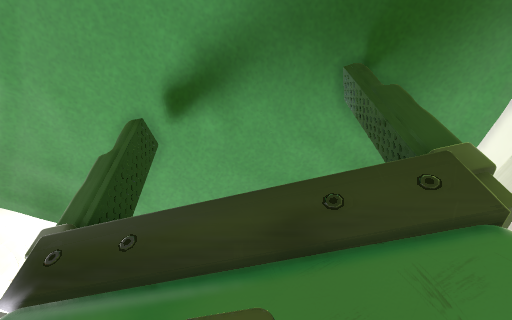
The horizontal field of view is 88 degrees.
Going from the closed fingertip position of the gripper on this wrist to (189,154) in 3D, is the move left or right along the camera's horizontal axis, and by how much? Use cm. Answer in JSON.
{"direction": "left", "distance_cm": 3.8}

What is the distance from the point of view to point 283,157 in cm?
18.3

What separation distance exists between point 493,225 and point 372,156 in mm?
138

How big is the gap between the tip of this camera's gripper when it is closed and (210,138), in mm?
38

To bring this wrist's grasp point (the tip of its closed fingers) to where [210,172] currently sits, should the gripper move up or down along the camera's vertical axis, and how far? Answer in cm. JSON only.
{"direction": "down", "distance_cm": 3.8}

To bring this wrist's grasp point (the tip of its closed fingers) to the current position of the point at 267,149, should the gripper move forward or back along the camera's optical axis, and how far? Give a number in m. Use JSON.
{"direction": "forward", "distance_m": 0.030}

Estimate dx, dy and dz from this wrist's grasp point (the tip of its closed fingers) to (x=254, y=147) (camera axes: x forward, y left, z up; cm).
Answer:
(3.0, -0.6, -2.0)

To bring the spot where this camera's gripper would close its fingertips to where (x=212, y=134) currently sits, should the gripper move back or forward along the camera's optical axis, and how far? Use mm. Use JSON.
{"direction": "forward", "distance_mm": 25}

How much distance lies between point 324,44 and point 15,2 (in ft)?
0.552

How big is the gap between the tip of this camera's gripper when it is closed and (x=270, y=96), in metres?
0.024

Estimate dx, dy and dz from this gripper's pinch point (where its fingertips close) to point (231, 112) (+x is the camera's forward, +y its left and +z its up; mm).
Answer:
(19, 8, 1)

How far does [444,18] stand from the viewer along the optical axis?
0.144m

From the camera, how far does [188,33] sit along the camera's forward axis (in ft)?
0.486

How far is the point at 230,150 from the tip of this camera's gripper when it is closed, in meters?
0.039

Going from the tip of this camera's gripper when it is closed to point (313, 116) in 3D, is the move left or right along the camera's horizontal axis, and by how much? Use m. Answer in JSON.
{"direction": "right", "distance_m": 0.044}

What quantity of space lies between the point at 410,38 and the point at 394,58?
12 millimetres

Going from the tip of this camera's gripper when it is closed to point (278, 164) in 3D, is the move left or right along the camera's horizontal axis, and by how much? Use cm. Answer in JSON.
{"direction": "right", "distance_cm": 2.3}

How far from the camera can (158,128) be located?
0.174m

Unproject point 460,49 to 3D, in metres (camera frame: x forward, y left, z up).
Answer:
(0.151, -0.116, 0.062)

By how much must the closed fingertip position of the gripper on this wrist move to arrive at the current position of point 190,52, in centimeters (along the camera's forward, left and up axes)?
(0.2, 3.0, 3.2)
